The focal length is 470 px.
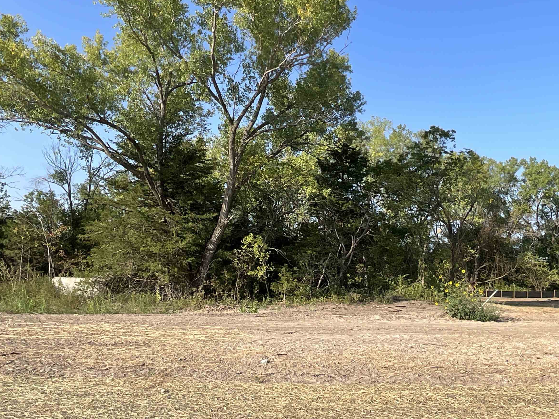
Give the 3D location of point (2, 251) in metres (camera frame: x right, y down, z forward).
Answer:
(-10.74, 1.64, 18.36)

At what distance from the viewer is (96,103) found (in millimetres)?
13487

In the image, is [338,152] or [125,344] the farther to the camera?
[338,152]

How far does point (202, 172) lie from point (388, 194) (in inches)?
238

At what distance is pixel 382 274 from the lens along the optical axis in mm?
15619

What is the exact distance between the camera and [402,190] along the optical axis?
14392mm

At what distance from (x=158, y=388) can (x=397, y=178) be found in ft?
35.0

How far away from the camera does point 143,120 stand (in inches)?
585

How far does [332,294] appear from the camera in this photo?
1432cm

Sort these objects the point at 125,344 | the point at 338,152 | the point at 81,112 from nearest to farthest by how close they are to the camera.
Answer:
the point at 125,344 → the point at 81,112 → the point at 338,152

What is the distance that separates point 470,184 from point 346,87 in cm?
505

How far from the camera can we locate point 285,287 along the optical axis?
14031 millimetres

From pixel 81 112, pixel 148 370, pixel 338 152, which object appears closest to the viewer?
pixel 148 370

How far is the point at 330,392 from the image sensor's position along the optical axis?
4.86 m

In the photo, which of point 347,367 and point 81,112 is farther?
point 81,112

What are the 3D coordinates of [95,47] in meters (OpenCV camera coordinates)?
(-6.42, -5.67, 16.54)

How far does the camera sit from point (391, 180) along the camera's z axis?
46.5 feet

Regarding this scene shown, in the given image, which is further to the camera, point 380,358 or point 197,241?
point 197,241

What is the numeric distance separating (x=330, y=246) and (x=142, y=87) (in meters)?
8.12

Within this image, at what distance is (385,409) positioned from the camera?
14.4 ft

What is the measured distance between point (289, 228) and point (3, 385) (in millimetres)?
11369

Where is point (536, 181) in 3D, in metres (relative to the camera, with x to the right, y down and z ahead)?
(21.29, -2.35, 38.37)

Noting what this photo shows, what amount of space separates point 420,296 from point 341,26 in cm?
848
